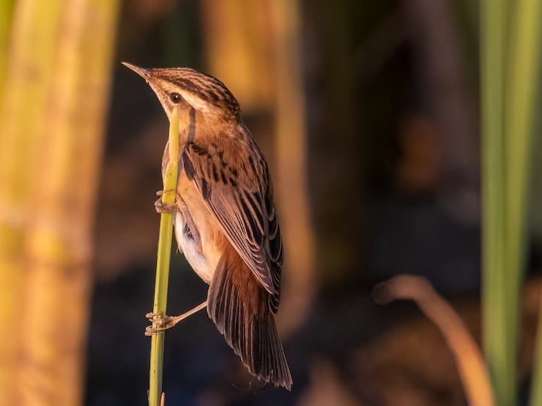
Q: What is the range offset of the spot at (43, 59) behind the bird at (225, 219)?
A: The camera's distance to the spot at (43, 59) is greater than its distance to the bird at (225, 219) by 79 mm.
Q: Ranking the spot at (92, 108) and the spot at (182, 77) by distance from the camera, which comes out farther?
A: Depth comparison of the spot at (92, 108) and the spot at (182, 77): the farther is the spot at (92, 108).
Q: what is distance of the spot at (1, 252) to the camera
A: Measured from the camera, the spot at (1, 252) is 569 mm away.
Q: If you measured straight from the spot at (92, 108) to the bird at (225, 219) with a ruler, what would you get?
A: The Euclidean distance from the spot at (92, 108) to the bird at (225, 219) measures 101 mm.
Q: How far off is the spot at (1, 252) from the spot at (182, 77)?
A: Between the spot at (182, 77) and the spot at (1, 252), the distance is 135 mm.
